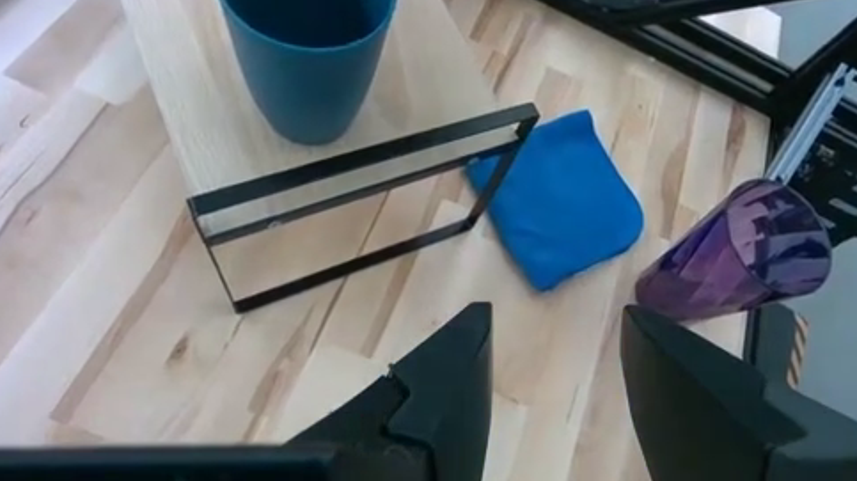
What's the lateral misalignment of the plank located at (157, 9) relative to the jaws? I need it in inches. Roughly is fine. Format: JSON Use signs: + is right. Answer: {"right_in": -9}
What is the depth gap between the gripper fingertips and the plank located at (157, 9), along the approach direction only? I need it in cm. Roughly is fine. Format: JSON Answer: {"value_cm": 27}
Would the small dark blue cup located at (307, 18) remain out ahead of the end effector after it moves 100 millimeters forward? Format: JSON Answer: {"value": true}
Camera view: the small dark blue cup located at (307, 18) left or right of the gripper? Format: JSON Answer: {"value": "left"}
